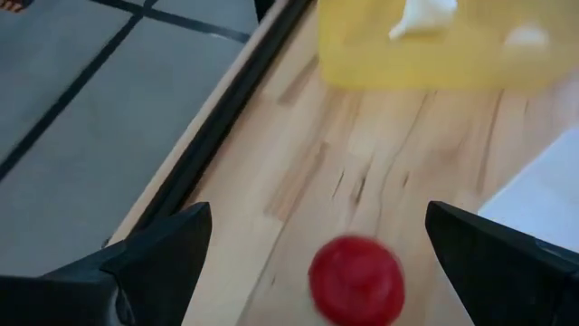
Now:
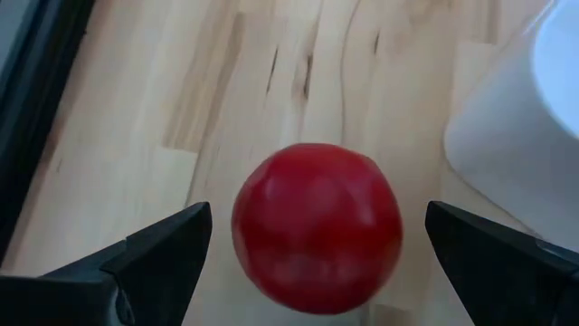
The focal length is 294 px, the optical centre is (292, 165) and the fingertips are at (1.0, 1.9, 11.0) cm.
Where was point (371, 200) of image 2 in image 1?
[390, 275]
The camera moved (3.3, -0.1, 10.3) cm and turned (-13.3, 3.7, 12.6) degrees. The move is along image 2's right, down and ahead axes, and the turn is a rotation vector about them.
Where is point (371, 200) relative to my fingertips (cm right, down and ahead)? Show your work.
In image 1: (390, 275)
Lens distortion: small
Without the rotation = (390, 275) rotated by (13.3, -3.7, -12.6) degrees = (378, 181)
Disparity in y = 181 - 200 = -19 px
Pixels from centre = 181 - 165 = 16 px
Depth = (focal length * move down - pixels from centre * move ahead) / disparity = (294 * (-0.1) - 16 * 10.3) / (-19) = (-29.4 - 164.8) / (-19) = -194.2 / (-19) = 10.2 cm
Right of the camera = (x - centre x) * depth / focal length = (371 - 292) * 10.2 / 294 = 2.7 cm
Down from the camera = (y - centre y) * depth / focal length = (200 - 165) * 10.2 / 294 = 1.2 cm
From the fingertips = (right, down, depth) - fingertips = (2.7, 1.2, 10.2) - (1.0, 1.9, 11.0) = (1.7, -0.7, -0.8) cm
Would the fingertips close on that exact spot? yes
